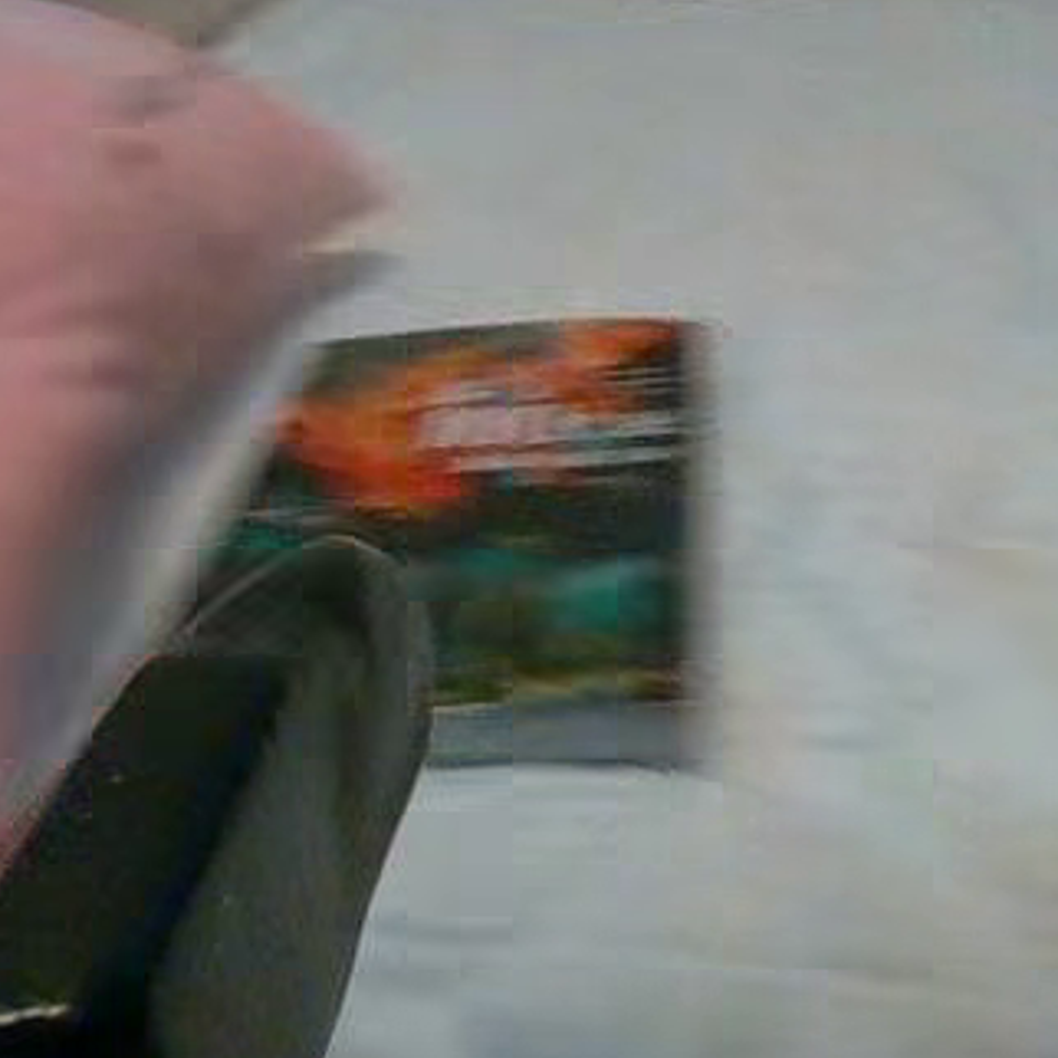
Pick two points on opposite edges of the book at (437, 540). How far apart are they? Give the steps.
Real span: about 13.6 cm
Edges: (228, 540), (694, 540)
Span in the image = 694 - 228 = 466 px
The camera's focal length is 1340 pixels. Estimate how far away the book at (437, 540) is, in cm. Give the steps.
Distance = focal length * real span / span in the image = 1340 * 13.6 / 466 = 39.1 cm
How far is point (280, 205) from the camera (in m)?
0.50
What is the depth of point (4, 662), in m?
0.31
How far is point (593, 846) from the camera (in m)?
0.32
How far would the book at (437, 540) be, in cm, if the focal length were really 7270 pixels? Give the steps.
Distance = focal length * real span / span in the image = 7270 * 13.6 / 466 = 212.2 cm
